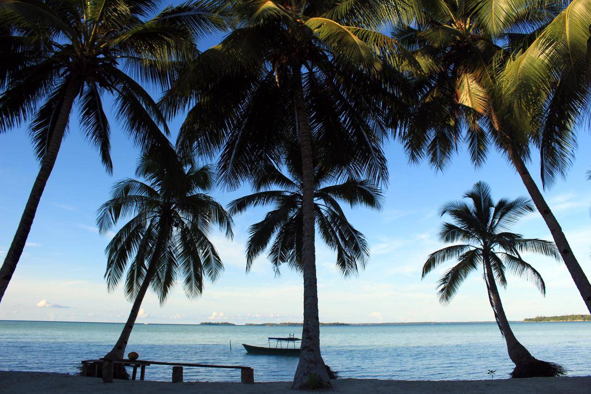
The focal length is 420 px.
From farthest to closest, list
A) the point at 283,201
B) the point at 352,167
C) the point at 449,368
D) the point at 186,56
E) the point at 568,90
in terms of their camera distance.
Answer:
the point at 449,368 > the point at 283,201 > the point at 352,167 > the point at 186,56 > the point at 568,90

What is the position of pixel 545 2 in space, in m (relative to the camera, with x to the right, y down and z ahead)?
(5.95, -4.64, 10.09)

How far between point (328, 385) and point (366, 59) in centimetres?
678

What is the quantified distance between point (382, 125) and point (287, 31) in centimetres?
403

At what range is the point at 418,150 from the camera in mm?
12742

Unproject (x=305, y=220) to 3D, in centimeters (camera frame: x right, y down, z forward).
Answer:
(24, 58, 1048)

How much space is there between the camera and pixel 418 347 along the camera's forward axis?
58.6m

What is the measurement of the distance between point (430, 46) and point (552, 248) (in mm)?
11242

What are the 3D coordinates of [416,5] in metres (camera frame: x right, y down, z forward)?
(2.90, -4.59, 10.17)

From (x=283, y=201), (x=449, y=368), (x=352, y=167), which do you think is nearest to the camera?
(x=352, y=167)

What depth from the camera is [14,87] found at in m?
11.4

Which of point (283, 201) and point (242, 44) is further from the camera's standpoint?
point (283, 201)

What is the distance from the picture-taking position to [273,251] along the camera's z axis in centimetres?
1922

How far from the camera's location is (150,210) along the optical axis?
56.1 feet

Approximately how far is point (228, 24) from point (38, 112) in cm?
614

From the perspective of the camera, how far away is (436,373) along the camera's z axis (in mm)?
27062

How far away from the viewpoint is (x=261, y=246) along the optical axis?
17.4 m

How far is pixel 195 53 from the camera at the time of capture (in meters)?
11.2

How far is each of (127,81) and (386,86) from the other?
6.80 m

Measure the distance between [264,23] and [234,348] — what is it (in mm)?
59132

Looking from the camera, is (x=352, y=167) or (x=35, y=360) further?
(x=35, y=360)

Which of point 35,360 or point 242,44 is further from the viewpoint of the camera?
point 35,360

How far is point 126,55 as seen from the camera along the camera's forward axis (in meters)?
11.1
